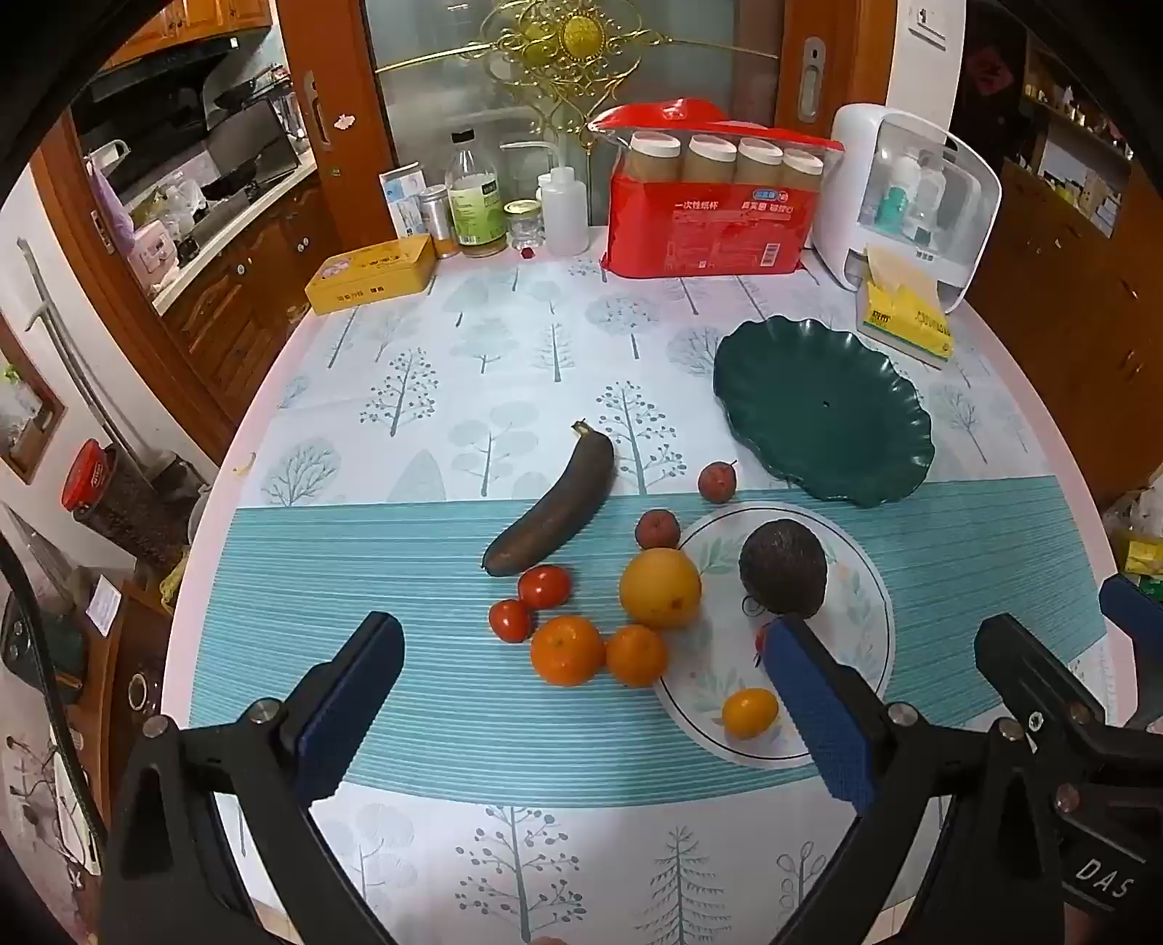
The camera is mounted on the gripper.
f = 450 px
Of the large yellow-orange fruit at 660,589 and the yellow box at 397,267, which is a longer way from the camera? The yellow box
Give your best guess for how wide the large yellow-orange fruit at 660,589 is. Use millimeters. 51 millimeters
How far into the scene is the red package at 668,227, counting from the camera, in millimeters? 445 millimeters
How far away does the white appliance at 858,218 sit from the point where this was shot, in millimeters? 413 millimeters
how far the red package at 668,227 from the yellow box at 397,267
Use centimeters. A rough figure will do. 34 centimeters
